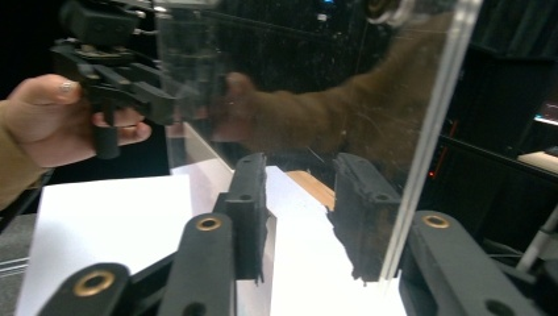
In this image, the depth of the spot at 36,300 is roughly 0.314 meters.
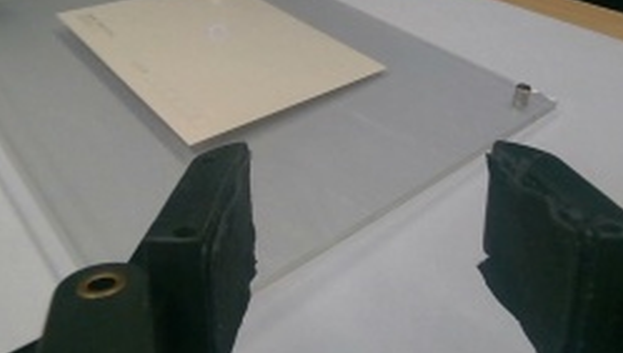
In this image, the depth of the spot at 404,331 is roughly 0.193 meters.
